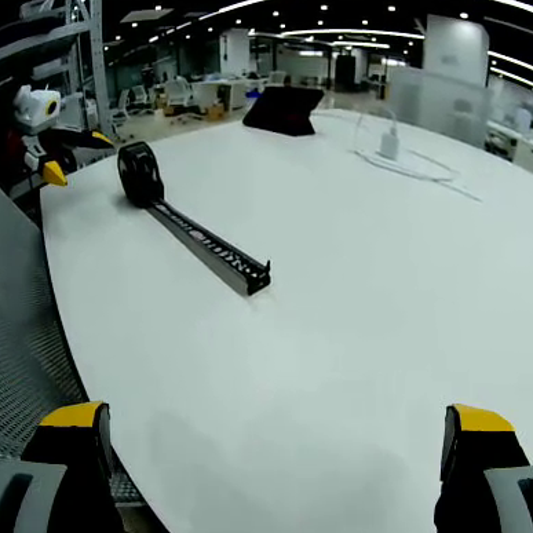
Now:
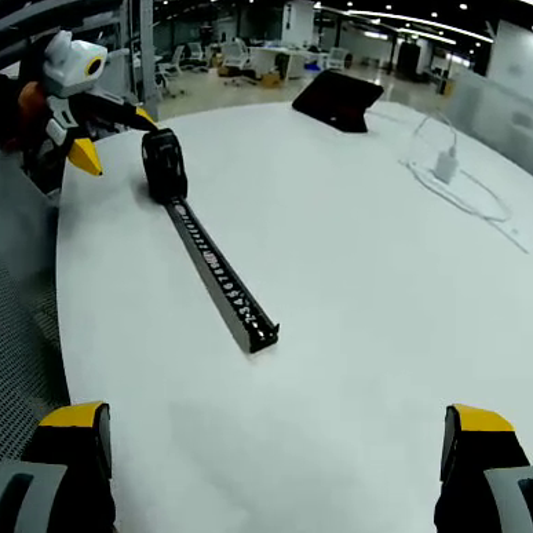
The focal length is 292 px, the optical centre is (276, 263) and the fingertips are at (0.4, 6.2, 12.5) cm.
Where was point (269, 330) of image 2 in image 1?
[261, 271]
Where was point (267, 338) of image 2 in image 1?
[261, 279]
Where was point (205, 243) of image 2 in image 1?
[189, 225]
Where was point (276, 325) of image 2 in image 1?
[266, 265]
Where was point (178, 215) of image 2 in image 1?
[160, 212]
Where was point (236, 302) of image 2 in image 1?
[227, 258]
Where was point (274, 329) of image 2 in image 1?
[266, 269]
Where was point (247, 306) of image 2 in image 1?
[237, 259]
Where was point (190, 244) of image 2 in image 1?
[176, 230]
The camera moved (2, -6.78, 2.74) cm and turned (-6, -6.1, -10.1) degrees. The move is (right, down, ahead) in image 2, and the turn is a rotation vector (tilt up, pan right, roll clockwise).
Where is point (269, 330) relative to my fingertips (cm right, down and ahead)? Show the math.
Match in image 1: (261, 271)
Lens distortion: small
With the camera's turn undone = (261, 271) rotated by (6, 6.1, 10.1) degrees = (294, 240)
Disparity in y = 240 - 330 = -90 px
Pixels from centre = 240 - 263 = -23 px
Depth = (focal length * move down - pixels from centre * move ahead) / disparity = (292 * (-6.78) - (-23) * 2.74) / (-90) = (-1979.76 - (-63.02)) / (-90) = -1916.74 / (-90) = 21.3 cm
Right of the camera = (x - centre x) * depth / focal length = (269 - 276) * 21.3 / 292 = -0.5 cm
Down from the camera = (y - centre y) * depth / focal length = (330 - 263) * 21.3 / 292 = 4.9 cm
From the fingertips = (right, down, depth) - fingertips = (-0.5, 4.9, 21.3) - (0.4, 6.2, 12.5) = (-0.9, -1.3, 8.8) cm
Would closing now pinch that exact spot? no
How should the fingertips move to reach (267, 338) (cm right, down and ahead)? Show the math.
Match in image 1: (261, 279)
Lens distortion: small
With the camera's turn undone = (261, 279) rotated by (6, 6.1, 10.1) degrees = (292, 248)
Disparity in y = 248 - 338 = -90 px
Pixels from centre = 248 - 263 = -15 px
Depth = (focal length * move down - pixels from centre * move ahead) / disparity = (292 * (-6.78) - (-15) * 2.74) / (-90) = (-1979.76 - (-41.1)) / (-90) = -1938.66 / (-90) = 21.5 cm
Right of the camera ~ -0.7 cm
Down from the camera ~ 5.7 cm
From the fingertips = (right, down, depth) - fingertips = (-0.7, 5.7, 21.5) - (0.4, 6.2, 12.5) = (-1.1, -0.5, 9.0) cm
Would closing now pinch that exact spot? no
